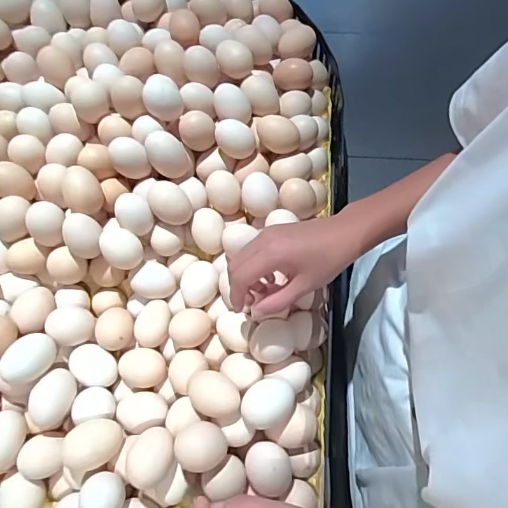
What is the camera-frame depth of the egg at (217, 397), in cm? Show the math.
Edge pixels: (188, 394), (240, 394)
Physical size across the line of sight ≈ 5.2 cm
Size in pixels = 240 - 188 = 52 px
Focal length ≈ 440 px
Depth = focal length * physical size / size in pixels = 440 * 5.2 / 52 = 44.0 cm
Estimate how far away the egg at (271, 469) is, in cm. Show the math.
Edge pixels: (268, 441), (268, 497)
Physical size across the line of sight ≈ 5.5 cm
Size in pixels = 497 - 441 = 56 px
Depth = focal length * physical size / size in pixels = 440 * 5.5 / 56 = 43.2 cm
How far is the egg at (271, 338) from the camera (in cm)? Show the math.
Edge pixels: (248, 342), (294, 342)
Physical size across the line of sight ≈ 4.7 cm
Size in pixels = 294 - 248 = 46 px
Depth = focal length * physical size / size in pixels = 440 * 4.7 / 46 = 45.0 cm
